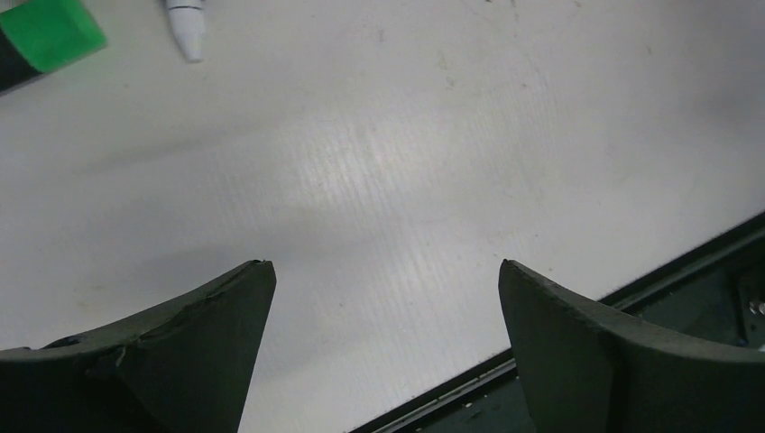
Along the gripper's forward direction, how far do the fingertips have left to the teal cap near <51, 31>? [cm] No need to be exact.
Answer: ~9 cm
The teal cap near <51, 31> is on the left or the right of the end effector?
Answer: left
